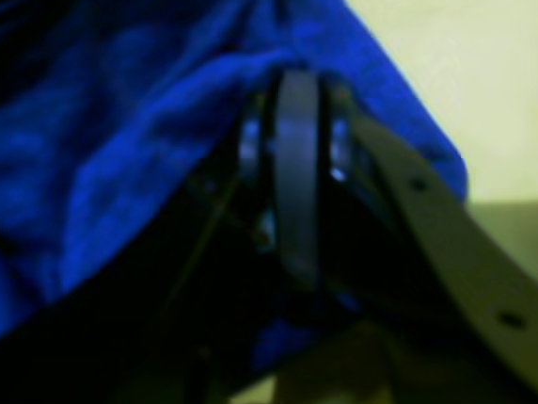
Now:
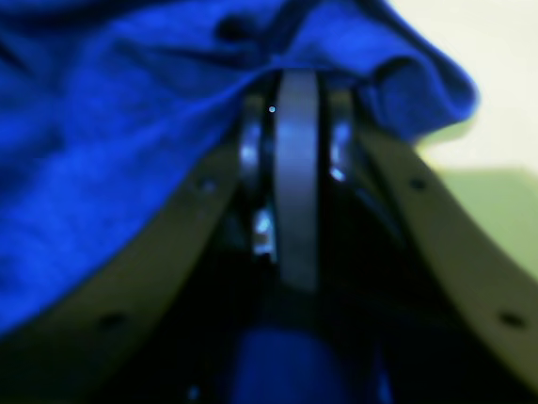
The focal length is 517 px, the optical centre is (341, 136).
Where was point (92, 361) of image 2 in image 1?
on the gripper
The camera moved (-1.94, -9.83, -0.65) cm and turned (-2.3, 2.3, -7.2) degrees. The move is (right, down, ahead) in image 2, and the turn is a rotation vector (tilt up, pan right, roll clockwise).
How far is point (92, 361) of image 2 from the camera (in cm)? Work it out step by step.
Match in image 1: it moves with the camera, so can't triangulate
Depth ≈ 5.3 cm
